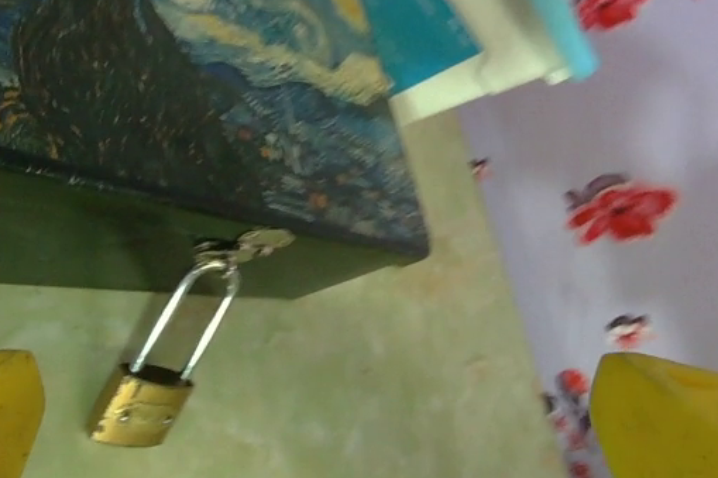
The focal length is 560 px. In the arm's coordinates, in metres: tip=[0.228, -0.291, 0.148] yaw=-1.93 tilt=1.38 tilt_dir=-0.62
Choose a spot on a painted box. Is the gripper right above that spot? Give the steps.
Painted box: pixel (112, 75)
Spot straight below the gripper: (134, 402)
Error right in the image ≈ -0.033 m
Error up in the image ≈ 0.075 m
Image right, in the arm's axes = (cos(yaw), sin(yaw)) = (cos(-1.93), sin(-1.93)) = (-0.352, -0.936)
Image up, in the arm's axes = (-sin(yaw), cos(yaw)) = (0.936, -0.352)
Move = error right × image right + error up × image up = -0.033 × (-0.352, -0.936) + 0.075 × (0.936, -0.352) = (0.082, 0.004) m
Goal = tip + move = (0.228, -0.291) + (0.082, 0.004) = (0.310, -0.287) m
Distance to move = √(0.082² + 0.004²) = 0.082 m
Lined up (within 0.02 m)? 0.082 ≥ 0.02, so no
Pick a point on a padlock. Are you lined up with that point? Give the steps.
Padlock: pixel (147, 402)
Spot straight below the gripper: (134, 402)
Error right in the image ≈ 0.048 m
Error up in the image ≈ 0.026 m
Image right, in the arm's axes = (cos(yaw), sin(yaw)) = (cos(-1.93), sin(-1.93)) = (-0.352, -0.936)
Image up, in the arm's axes = (-sin(yaw), cos(yaw)) = (0.936, -0.352)
Move = error right × image right + error up × image up = 0.048 × (-0.352, -0.936) + 0.026 × (0.936, -0.352) = (0.007, -0.054) m
Goal = tip + move = (0.228, -0.291) + (0.007, -0.054) = (0.235, -0.345) m
Distance to move = √(0.007² + (-0.054)²) = 0.054 m
Lined up (within 0.02 m)? 0.054 ≥ 0.02, so no
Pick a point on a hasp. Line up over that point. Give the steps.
Hasp: pixel (236, 247)
Spot straight below the gripper: (134, 402)
Error right in the image ≈ 0.035 m
Error up in the image ≈ 0.064 m
Image right, in the arm's axes = (cos(yaw), sin(yaw)) = (cos(-1.93), sin(-1.93)) = (-0.352, -0.936)
Image up, in the arm's axes = (-sin(yaw), cos(yaw)) = (0.936, -0.352)
Move = error right × image right + error up × image up = 0.035 × (-0.352, -0.936) + 0.064 × (0.936, -0.352) = (0.048, -0.055) m
Goal = tip + move = (0.228, -0.291) + (0.048, -0.055) = (0.276, -0.346) m
Distance to move = √(0.048² + (-0.055)²) = 0.073 m
Already lined up (within 0.02 m)? 0.073 ≥ 0.02, so no
